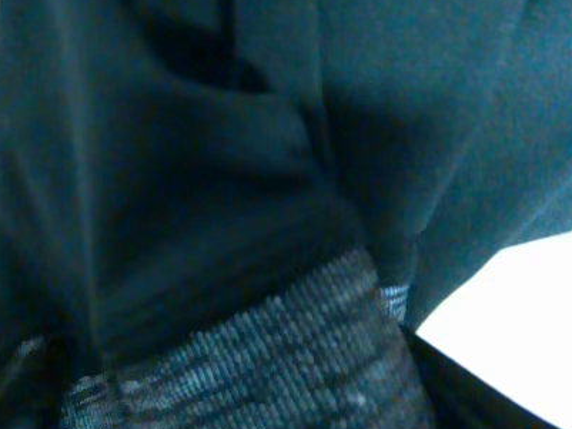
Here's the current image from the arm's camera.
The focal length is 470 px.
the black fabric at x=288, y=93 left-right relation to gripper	Right.
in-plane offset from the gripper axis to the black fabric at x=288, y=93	1.4cm to the right / 4.7cm up.
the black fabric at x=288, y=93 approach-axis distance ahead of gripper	1.9cm.
